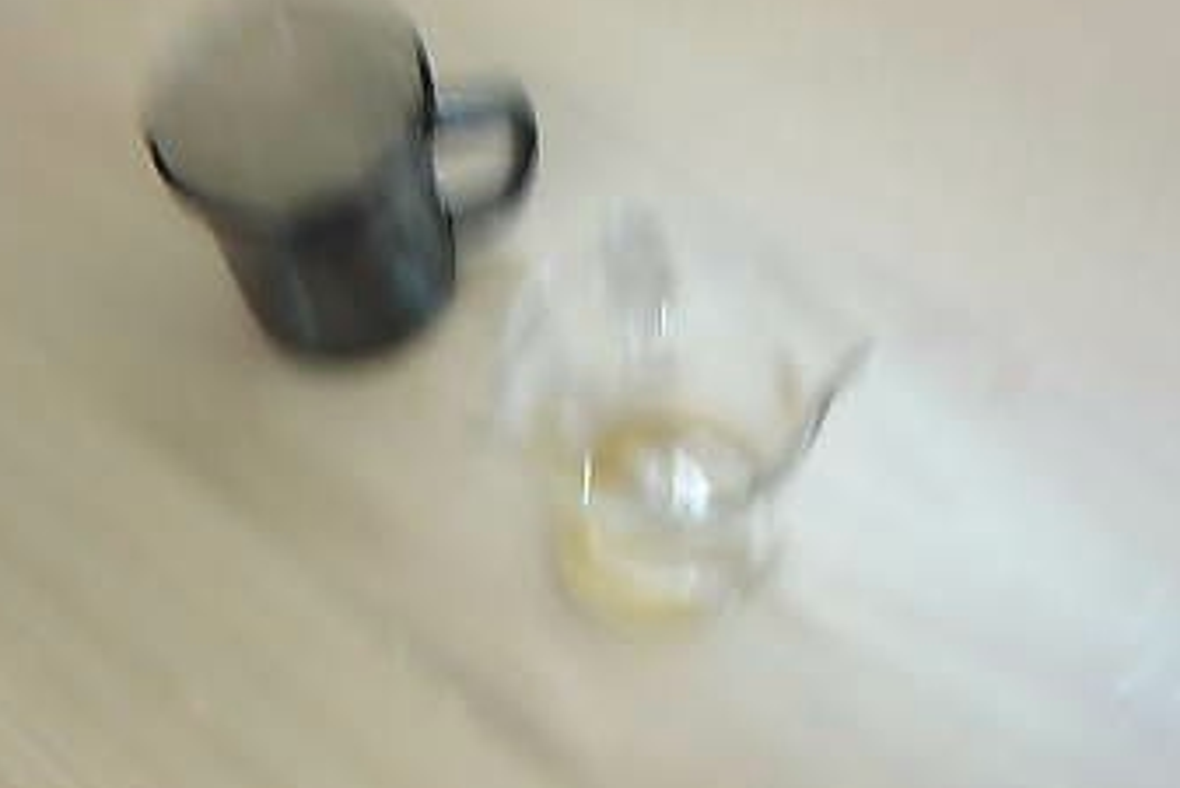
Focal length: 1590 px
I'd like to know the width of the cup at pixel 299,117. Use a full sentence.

In reality, the cup at pixel 299,117 is 0.076 m wide.

